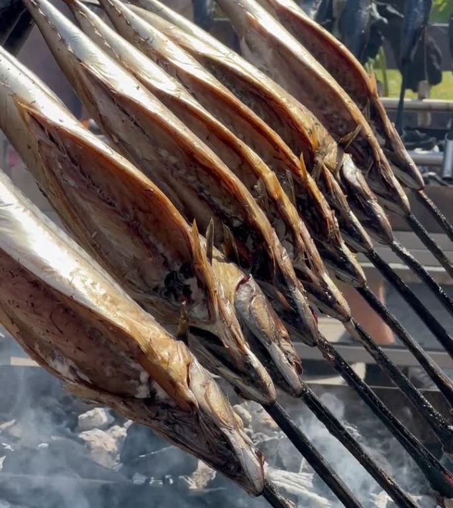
I'm wondering whether the metal skewer seen at (x=312, y=455) is less wide than 0.02 m. Return JSON.
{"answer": true}
The metal skewer seen at (x=312, y=455) — depth? Give it in meters. No need to be exact. Return JSON.
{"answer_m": 0.74}
